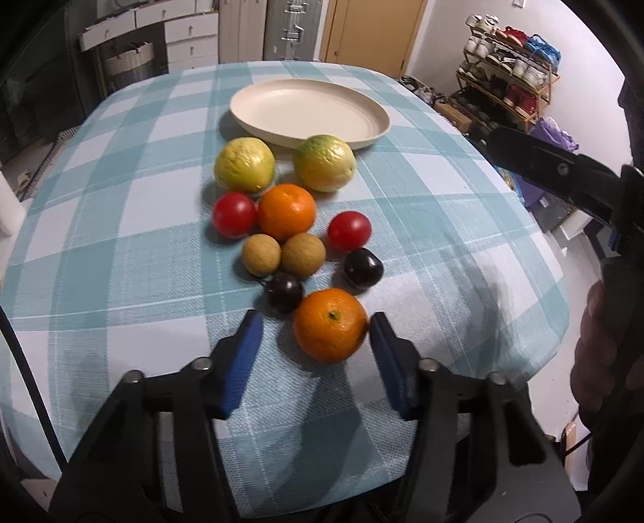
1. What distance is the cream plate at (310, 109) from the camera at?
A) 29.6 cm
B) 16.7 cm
A) 29.6 cm
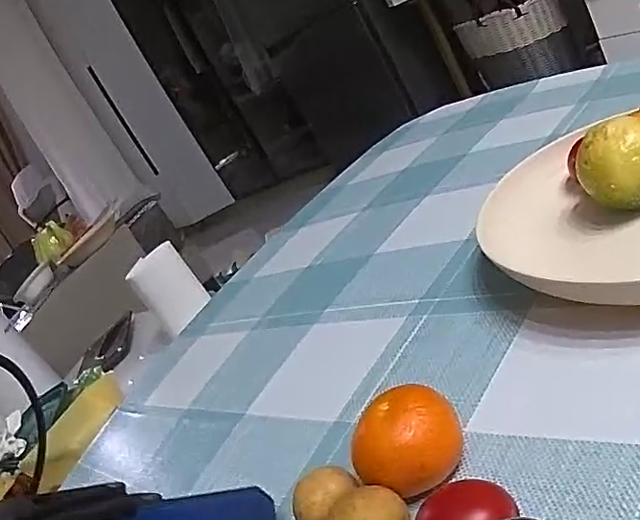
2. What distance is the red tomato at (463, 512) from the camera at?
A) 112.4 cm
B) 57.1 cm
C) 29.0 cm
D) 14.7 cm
D) 14.7 cm
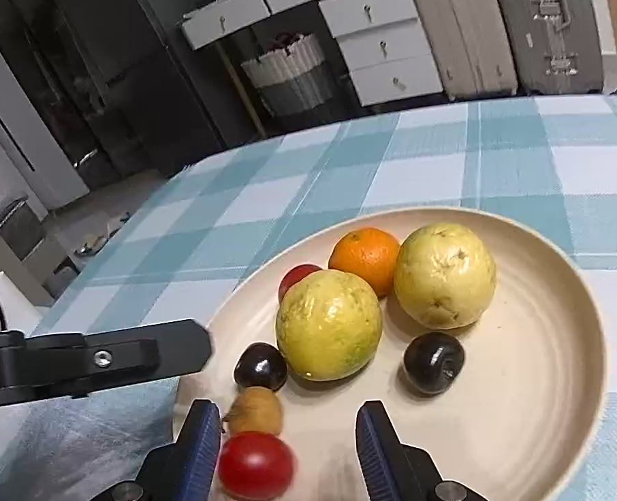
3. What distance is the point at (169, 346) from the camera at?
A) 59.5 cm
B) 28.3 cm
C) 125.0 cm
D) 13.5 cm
D) 13.5 cm
